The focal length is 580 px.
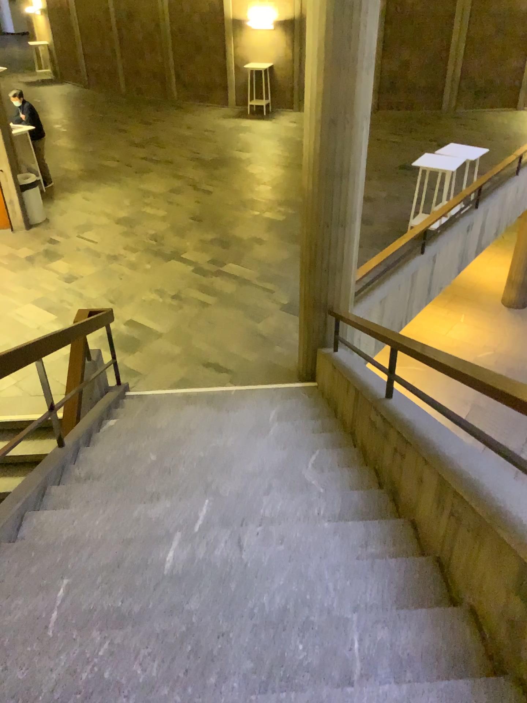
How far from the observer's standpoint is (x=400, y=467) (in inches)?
115

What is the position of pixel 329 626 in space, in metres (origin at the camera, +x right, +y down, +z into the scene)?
(0.24, 1.00, 2.06)

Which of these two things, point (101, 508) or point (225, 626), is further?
point (101, 508)

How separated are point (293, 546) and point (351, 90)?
11.3 feet

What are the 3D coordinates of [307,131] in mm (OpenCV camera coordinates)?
(365, -1715, 4711)

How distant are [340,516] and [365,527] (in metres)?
0.17

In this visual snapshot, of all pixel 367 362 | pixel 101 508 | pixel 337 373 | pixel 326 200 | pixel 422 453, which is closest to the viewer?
pixel 422 453

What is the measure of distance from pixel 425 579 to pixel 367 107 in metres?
3.63

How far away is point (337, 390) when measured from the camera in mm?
4531

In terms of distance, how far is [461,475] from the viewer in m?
2.19

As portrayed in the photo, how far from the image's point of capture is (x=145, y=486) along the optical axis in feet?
11.2

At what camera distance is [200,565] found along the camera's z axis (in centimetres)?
248

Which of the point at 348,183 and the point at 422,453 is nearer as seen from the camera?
the point at 422,453

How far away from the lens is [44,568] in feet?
8.27

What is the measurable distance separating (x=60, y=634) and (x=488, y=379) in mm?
1779

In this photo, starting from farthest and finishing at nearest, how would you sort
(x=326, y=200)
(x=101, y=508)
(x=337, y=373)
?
(x=326, y=200) > (x=337, y=373) > (x=101, y=508)

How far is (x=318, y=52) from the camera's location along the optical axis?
436 centimetres

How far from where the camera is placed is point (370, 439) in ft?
11.8

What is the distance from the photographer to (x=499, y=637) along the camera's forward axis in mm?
1819

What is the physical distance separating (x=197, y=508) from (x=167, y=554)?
0.52 metres

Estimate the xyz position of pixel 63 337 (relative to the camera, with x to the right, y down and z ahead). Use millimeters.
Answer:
(-1205, -37, 3521)

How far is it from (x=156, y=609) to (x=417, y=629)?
0.95 metres
